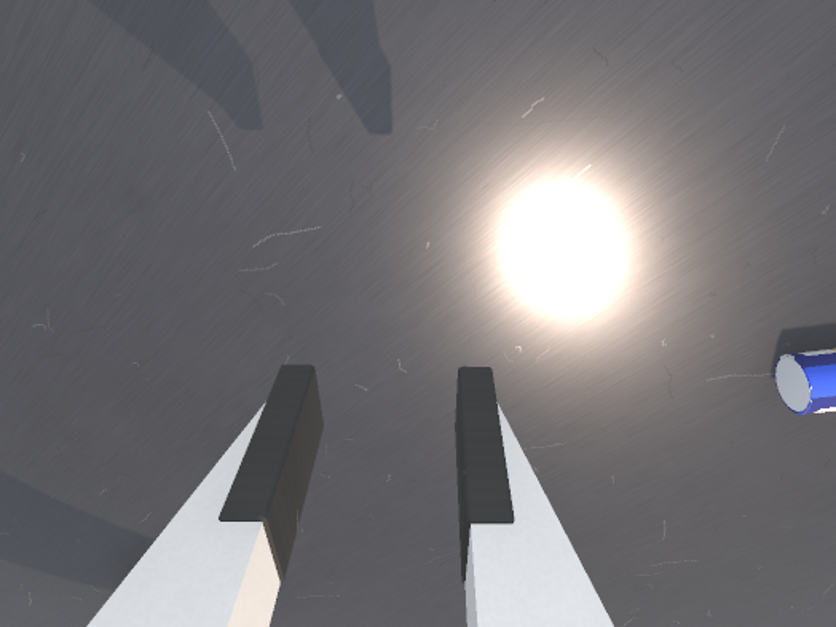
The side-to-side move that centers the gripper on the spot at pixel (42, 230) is 14.4 cm left.
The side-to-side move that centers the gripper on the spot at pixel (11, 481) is 23.5 cm left.
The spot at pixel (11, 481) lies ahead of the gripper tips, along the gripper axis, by 9.8 cm.
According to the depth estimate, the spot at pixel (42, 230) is 19.3 cm from the camera.
